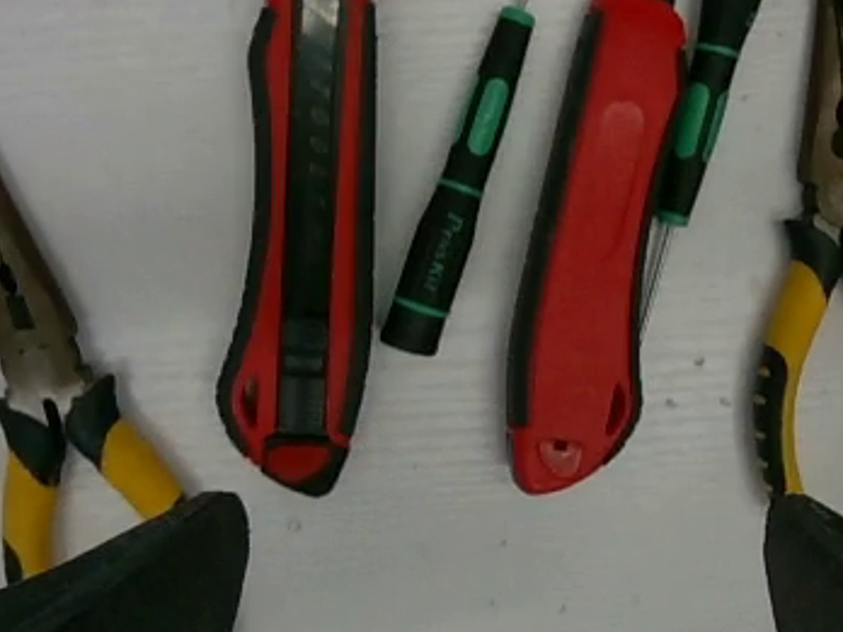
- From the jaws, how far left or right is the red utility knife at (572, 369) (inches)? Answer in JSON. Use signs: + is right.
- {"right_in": 0.6}
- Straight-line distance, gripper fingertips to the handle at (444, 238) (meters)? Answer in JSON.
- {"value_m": 0.126}
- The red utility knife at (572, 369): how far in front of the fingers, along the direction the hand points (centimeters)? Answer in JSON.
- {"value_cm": 9.5}
